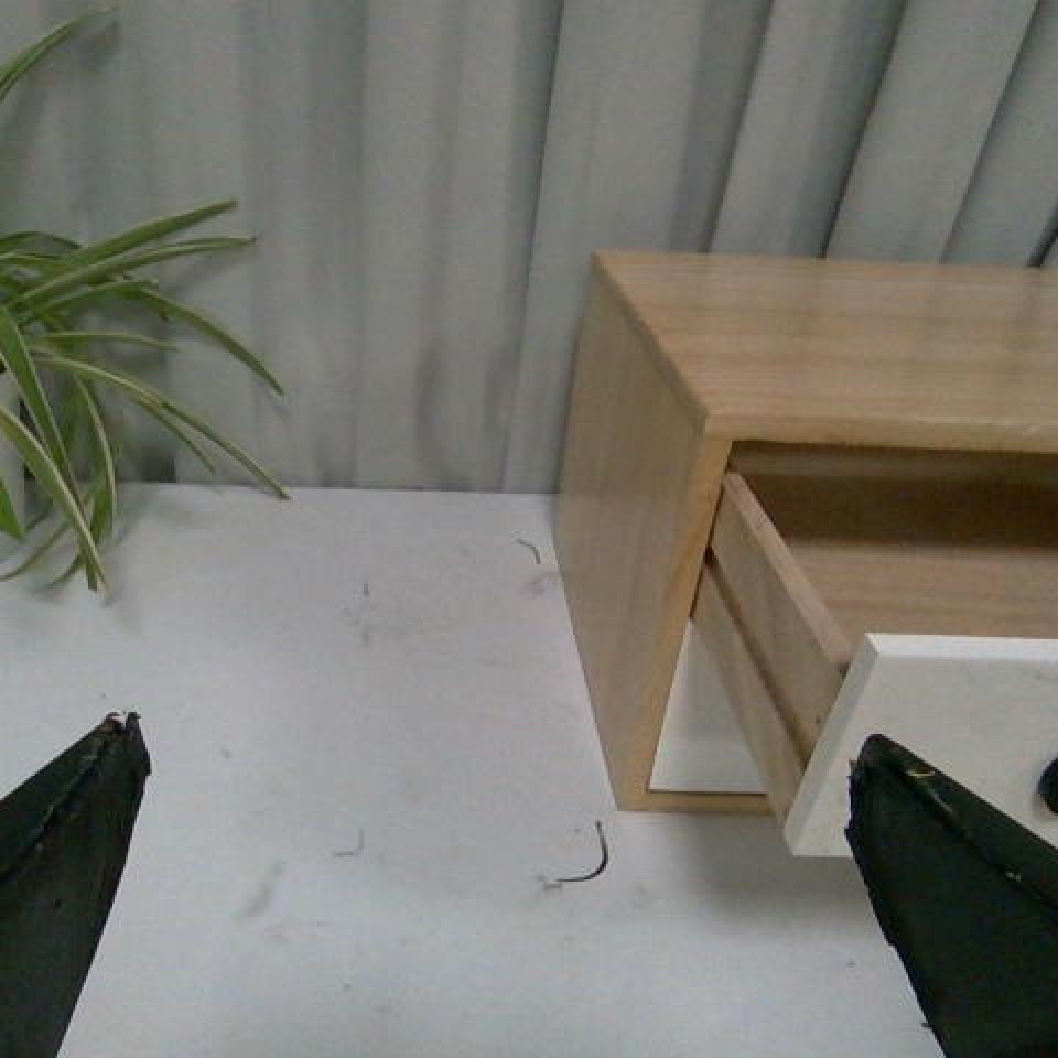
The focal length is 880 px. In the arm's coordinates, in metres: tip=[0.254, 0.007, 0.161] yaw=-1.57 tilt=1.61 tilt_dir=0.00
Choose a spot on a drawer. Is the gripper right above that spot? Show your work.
Drawer: at (913, 596)
Spot straight below the gripper: below the picture
Offset right in the picture ≈ 0.214 m
Offset up in the picture ≈ 0.237 m
Picture right, in the arm's axes = (cos(yaw), sin(yaw)) = (cos(-1.57), sin(-1.57)) = (0.001, -1.000)
Picture up, in the arm's axes = (-sin(yaw), cos(yaw)) = (1.000, 0.001)
Move = offset right × picture right + offset up × picture up = 0.214 × (0.001, -1.000) + 0.237 × (1.000, 0.001) = (0.237, -0.214) m
Target = tip + move = (0.254, 0.007) + (0.237, -0.214) = (0.491, -0.207) m
Length of the move = √(0.237² + (-0.214)²) = 0.319 m
Lined up (within 0.02 m)? 0.319 ≥ 0.02, so no
